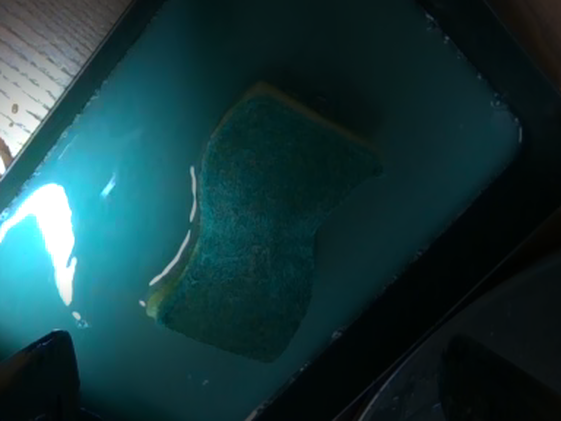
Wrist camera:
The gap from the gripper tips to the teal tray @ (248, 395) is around 18.8 centimetres.
